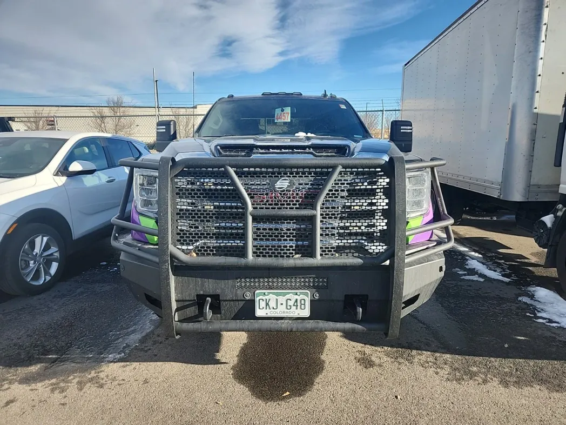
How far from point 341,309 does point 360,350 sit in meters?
0.96

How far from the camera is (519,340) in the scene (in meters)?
3.32

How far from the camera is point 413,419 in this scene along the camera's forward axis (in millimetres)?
2379

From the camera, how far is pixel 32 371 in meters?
2.88

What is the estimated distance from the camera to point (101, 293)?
4.32m

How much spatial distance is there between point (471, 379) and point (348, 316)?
1.16m

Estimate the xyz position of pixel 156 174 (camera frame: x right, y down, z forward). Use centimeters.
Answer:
(-86, -26, 253)

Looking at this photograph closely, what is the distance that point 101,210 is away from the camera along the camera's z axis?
5.29m

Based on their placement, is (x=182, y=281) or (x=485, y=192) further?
(x=485, y=192)

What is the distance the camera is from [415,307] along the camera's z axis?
8.70 ft

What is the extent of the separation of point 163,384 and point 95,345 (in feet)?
3.02

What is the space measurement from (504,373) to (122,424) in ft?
9.06

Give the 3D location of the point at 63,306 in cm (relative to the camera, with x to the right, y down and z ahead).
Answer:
(-236, 101, 398)

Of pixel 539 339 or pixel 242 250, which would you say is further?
pixel 539 339

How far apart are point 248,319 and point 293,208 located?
81cm

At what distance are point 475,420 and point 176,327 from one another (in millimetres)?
2012

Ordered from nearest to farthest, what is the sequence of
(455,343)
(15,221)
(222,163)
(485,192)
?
(222,163), (455,343), (15,221), (485,192)

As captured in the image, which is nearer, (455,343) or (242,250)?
(242,250)

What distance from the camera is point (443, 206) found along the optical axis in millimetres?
2754

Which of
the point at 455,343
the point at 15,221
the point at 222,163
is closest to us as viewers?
the point at 222,163

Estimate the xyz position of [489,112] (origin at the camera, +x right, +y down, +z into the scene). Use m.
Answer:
(2.72, -1.32, 4.88)

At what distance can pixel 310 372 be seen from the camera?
2.88 m

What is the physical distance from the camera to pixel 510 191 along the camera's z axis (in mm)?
4441
